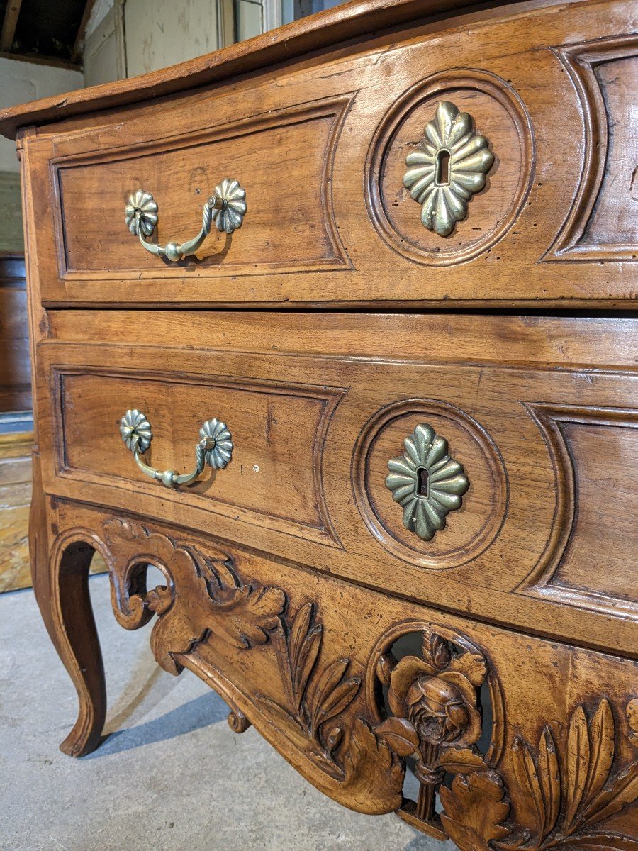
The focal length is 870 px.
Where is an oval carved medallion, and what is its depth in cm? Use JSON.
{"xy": [486, 198], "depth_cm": 79.7}
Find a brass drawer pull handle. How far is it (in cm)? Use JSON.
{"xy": [213, 212], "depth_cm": 95.1}
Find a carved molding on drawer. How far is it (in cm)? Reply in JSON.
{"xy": [197, 179], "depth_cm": 97.8}
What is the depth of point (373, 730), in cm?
94.4
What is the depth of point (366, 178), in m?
0.85
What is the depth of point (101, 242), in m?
1.09
